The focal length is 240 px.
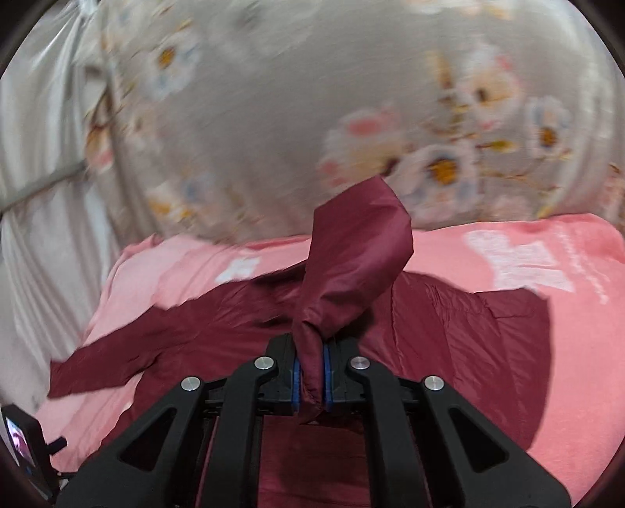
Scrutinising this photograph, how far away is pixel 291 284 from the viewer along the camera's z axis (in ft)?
1.483

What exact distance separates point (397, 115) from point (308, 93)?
16.0cm

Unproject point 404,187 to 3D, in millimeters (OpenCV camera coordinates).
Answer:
(191, -136, 460)

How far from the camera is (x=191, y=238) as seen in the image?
0.664 m

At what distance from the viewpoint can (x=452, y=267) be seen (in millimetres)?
398

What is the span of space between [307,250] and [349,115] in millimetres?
306

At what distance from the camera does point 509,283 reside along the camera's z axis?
31.9cm

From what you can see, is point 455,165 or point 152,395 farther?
point 455,165

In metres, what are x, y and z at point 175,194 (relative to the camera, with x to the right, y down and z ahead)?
(-0.376, -0.161, 0.572)

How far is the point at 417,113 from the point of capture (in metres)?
0.347

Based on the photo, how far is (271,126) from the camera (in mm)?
406

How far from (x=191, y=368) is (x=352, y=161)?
18.25 inches

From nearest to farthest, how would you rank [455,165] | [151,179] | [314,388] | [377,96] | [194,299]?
[314,388] → [377,96] → [455,165] → [194,299] → [151,179]

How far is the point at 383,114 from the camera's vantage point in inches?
14.14

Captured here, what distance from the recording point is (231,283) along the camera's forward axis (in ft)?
1.589

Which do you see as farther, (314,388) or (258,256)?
(258,256)

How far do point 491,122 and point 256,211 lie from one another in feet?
1.857

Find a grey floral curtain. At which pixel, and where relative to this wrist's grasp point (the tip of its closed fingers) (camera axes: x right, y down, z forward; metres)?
(313,98), offset (0.000, -0.306, 0.228)
